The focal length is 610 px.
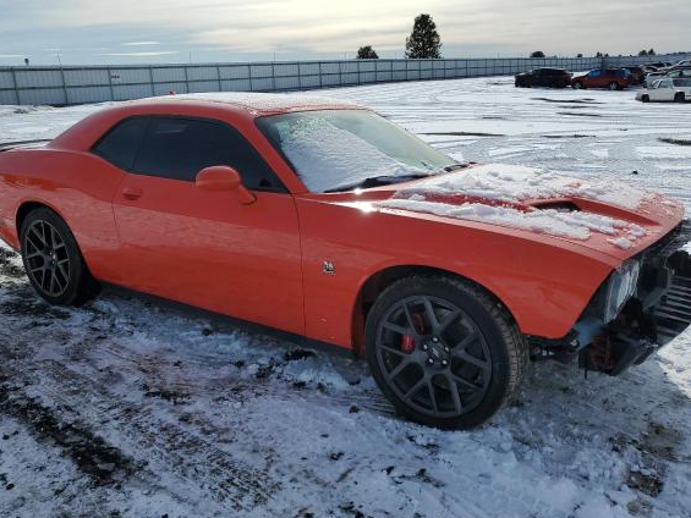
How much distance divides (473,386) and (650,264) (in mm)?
1033

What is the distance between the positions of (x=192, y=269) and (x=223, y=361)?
1.84 ft

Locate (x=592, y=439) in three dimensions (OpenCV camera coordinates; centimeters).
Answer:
(112, 82, 277)

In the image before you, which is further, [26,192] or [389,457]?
[26,192]

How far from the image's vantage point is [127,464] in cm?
261

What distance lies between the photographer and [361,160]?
3472 mm

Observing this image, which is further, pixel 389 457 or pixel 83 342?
pixel 83 342

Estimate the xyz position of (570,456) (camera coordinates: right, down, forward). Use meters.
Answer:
(0.97, 0.85, 2.65)

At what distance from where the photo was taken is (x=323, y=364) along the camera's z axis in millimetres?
3491

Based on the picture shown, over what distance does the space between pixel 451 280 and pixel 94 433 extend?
180 centimetres

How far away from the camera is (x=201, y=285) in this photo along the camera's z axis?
3.50 metres

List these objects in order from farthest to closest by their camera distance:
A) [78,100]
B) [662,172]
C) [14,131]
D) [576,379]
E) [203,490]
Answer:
[78,100] > [14,131] > [662,172] > [576,379] > [203,490]

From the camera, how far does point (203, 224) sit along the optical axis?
3.34 metres

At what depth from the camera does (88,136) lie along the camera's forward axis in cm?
408

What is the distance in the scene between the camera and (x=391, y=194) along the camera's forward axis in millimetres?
3094

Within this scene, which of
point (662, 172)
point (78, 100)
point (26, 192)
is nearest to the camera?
point (26, 192)

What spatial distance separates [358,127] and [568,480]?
2.33 meters

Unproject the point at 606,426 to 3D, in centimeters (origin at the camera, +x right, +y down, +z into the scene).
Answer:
(122, 79, 286)

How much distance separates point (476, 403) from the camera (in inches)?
108

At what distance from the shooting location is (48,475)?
2.53 meters

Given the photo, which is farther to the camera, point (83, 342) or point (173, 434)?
point (83, 342)

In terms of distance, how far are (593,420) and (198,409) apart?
75.5 inches

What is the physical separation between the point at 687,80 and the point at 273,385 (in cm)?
2554
